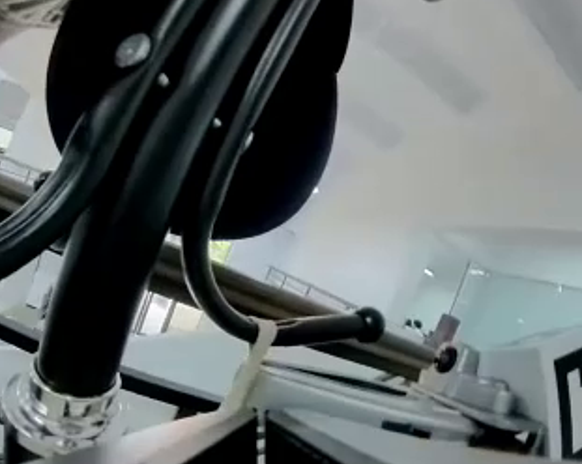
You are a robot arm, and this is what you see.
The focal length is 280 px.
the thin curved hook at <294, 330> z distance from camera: 13 cm.
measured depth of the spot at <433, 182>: 352 cm.
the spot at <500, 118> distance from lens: 291 cm.
